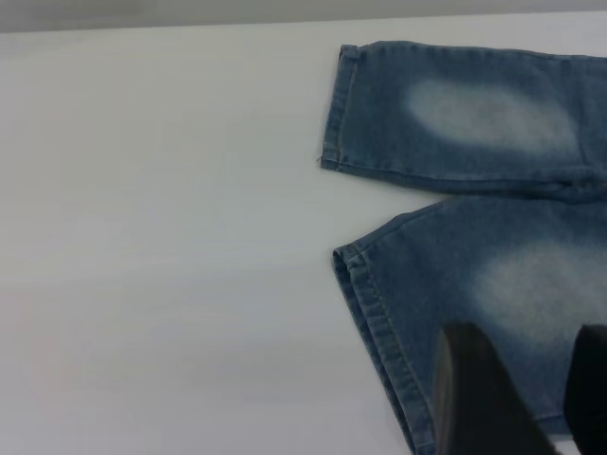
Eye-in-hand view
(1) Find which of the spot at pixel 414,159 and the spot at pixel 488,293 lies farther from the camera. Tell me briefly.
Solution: The spot at pixel 414,159, by depth.
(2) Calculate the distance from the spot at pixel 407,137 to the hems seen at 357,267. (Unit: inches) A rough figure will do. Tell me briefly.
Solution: Just about 6 inches.
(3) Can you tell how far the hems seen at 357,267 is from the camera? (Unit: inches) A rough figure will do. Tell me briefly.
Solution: 20 inches, roughly.
